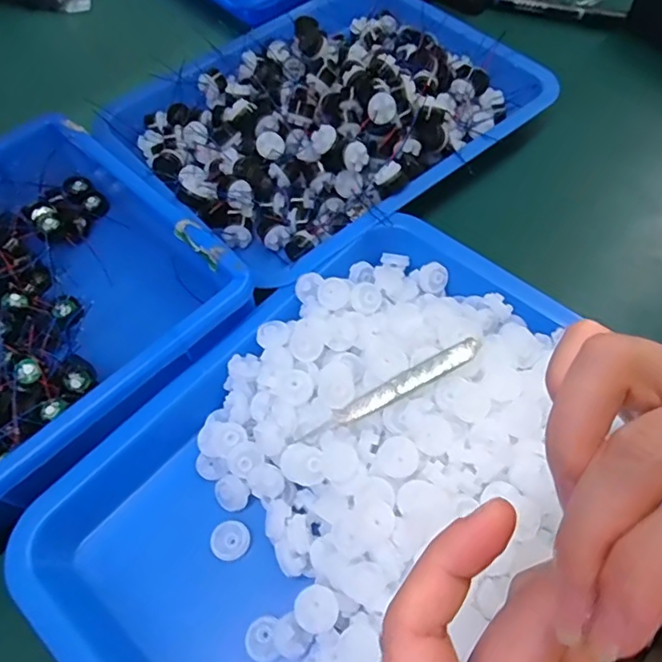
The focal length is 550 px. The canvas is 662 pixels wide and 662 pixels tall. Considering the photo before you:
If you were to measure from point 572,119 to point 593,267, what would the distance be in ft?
0.512

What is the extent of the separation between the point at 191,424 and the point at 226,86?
11.71 inches

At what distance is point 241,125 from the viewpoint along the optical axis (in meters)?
0.454

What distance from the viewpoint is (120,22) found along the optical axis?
0.628 metres

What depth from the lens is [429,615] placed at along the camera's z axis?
0.139 meters

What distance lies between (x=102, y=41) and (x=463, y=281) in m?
0.518

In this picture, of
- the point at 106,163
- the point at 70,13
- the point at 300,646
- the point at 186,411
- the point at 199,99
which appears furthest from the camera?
the point at 70,13

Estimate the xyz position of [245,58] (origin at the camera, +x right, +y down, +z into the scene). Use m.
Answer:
(-0.073, -0.236, 0.493)

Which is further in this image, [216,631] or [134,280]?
[134,280]

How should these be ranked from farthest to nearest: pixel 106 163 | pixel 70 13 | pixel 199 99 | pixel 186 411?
pixel 70 13
pixel 199 99
pixel 106 163
pixel 186 411

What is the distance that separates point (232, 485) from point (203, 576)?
0.190ft

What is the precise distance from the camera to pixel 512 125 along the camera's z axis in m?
0.434

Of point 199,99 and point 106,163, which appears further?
point 199,99

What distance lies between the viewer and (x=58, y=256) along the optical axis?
42.3 centimetres

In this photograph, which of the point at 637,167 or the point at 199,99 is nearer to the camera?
the point at 637,167

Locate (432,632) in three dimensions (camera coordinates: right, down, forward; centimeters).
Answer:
(2.6, 7.8, 13.8)

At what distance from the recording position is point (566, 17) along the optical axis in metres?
0.546

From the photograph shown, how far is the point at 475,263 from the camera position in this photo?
0.366 metres

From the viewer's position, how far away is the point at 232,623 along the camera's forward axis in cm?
30.4

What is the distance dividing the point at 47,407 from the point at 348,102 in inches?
11.94

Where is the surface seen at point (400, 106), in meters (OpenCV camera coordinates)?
(0.052, -0.165, 0.411)

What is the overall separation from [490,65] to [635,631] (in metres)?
0.477

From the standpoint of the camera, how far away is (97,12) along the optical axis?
2.072 feet
